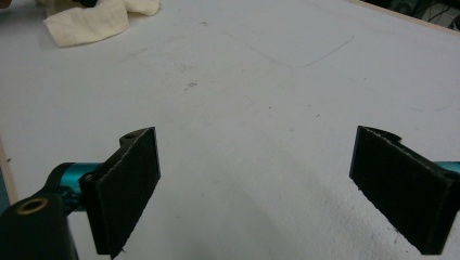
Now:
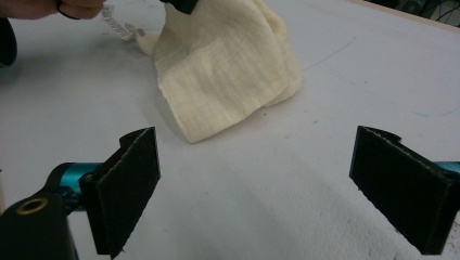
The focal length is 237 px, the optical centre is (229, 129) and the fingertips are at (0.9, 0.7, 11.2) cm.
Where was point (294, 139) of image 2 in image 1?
[298, 131]
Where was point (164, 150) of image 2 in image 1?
[165, 146]
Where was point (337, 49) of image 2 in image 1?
[337, 46]
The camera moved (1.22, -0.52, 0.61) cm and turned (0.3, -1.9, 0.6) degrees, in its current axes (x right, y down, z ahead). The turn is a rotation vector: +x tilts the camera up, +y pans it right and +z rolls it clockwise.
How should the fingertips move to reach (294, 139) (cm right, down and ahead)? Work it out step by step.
Same point in image 1: (298, 131)
Lens distortion: small
Without the rotation = (298, 131) rotated by (-0.3, 1.9, -0.6) degrees = (307, 131)
Disparity in x = 307 - 294 = 13 px
Pixels from centre = 307 - 229 = 78 px
Depth = (focal length · move right - pixels from centre · move ahead) / disparity = (237 · 1.22 - 78 · 0.61) / 13 = (289.14 - 47.58) / 13 = 241.56 / 13 = 18.6 cm
Right of the camera = (x - centre x) · depth / focal length = (294 - 229) · 18.6 / 237 = 5.1 cm
Down from the camera = (y - centre y) · depth / focal length = (139 - 129) · 18.6 / 237 = 0.8 cm
From the fingertips = (right, down, depth) - fingertips = (5.1, 0.8, 18.6) - (0.9, 0.7, 11.2) = (4.2, 0.1, 7.4) cm
If I closed now, would that point be between the fingertips? no
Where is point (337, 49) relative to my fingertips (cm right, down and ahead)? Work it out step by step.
Same point in image 1: (337, 46)
Lens distortion: small
Without the rotation = (337, 46) rotated by (-0.3, 1.9, -0.6) degrees = (346, 45)
Disparity in x = 346 - 337 = 9 px, too small to triangulate
Estimated depth ≈ 29.1 cm
Right of the camera ≈ 13.4 cm
Down from the camera ≈ -10.0 cm
From the fingertips = (right, down, depth) - fingertips = (13.4, -10.0, 29.1) - (0.9, 0.7, 11.2) = (12.5, -10.7, 17.9) cm
If I closed now, would that point be between the fingertips? no
